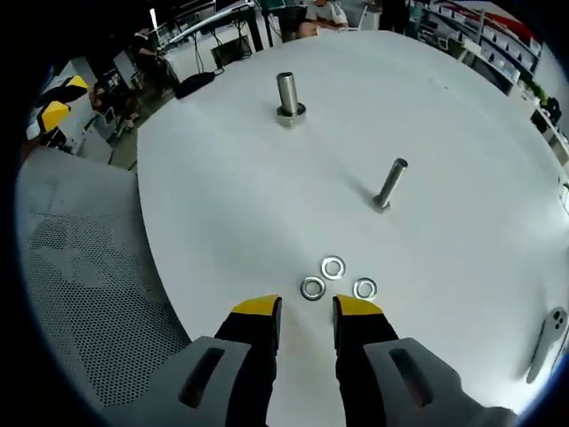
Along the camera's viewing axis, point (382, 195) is 14.2 cm out.
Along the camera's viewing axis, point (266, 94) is 25.7 cm out.
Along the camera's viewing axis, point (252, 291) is 14.1 cm out.
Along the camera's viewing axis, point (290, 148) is 19.8 cm out.
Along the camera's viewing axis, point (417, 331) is 10.9 cm out.
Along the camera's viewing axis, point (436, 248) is 13.5 cm out.
